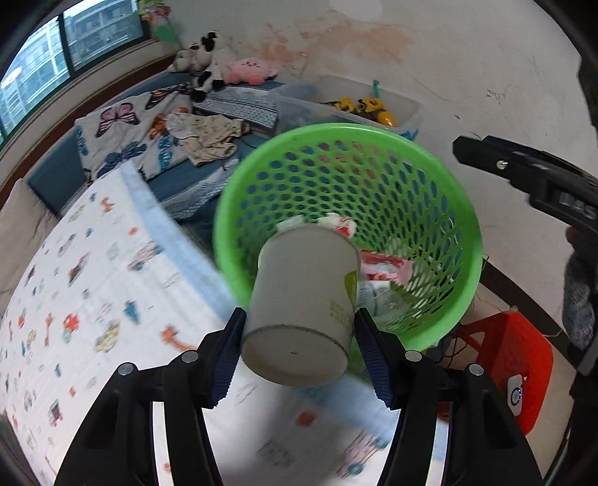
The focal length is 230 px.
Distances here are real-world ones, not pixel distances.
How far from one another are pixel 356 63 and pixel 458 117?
398 millimetres

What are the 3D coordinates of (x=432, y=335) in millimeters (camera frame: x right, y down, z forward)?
(104, 63, 148)

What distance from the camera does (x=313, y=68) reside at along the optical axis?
70.4 centimetres

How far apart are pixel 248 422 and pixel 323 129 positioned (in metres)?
0.317

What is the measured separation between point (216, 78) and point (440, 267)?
44.02 inches

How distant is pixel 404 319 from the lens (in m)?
0.219

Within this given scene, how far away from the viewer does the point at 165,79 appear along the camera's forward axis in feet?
2.513

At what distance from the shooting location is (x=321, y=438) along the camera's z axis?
0.438ft

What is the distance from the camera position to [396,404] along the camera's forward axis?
0.060 meters

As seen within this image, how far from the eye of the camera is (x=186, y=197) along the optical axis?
69.9 centimetres

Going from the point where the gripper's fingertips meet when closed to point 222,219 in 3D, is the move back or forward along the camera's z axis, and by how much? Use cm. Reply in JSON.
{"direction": "forward", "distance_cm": 7.4}

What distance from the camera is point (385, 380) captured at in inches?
2.74

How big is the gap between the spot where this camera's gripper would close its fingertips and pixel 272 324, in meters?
0.044

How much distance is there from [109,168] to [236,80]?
675 mm

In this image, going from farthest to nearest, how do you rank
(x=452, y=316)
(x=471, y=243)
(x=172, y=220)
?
(x=172, y=220) → (x=471, y=243) → (x=452, y=316)

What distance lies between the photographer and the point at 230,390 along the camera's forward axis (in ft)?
0.507

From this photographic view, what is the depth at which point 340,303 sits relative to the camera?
98 mm

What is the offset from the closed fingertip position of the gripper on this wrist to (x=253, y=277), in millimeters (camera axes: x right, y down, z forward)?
(-39, -15, 68)

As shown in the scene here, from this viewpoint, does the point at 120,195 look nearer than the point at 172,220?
No

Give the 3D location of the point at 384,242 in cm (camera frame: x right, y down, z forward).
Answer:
(15.1, -2.2, 38.5)

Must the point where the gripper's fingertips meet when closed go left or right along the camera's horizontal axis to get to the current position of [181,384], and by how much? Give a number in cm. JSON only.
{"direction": "left", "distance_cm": 3.7}

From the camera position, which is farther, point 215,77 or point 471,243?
point 215,77

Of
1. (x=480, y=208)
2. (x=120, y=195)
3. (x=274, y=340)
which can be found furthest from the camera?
(x=480, y=208)

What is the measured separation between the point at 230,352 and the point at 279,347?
0.069ft

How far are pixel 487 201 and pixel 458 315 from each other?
2.603ft

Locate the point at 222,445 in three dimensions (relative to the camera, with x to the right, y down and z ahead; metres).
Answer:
(-0.060, 0.151, 0.128)

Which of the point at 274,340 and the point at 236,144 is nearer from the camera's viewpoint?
the point at 274,340
